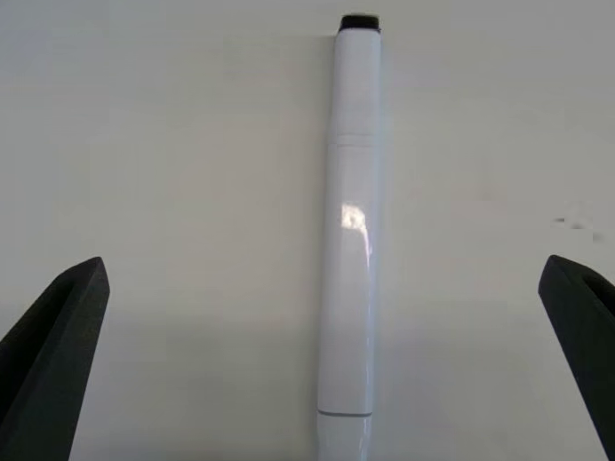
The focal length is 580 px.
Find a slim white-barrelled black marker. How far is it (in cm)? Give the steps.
Pixel: (350, 274)
Opposite edges: (321, 275), (376, 277)
Span in the image = √((376 − 321)² + (277 − 275)²) = 55 px
True span ≈ 1.7 cm
Distance from the camera = focal length × true span ÷ span in the image = 580 × 1.7 ÷ 55 = 17.9 cm
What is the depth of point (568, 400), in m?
0.181
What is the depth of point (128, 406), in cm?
18.3
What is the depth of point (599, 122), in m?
0.184
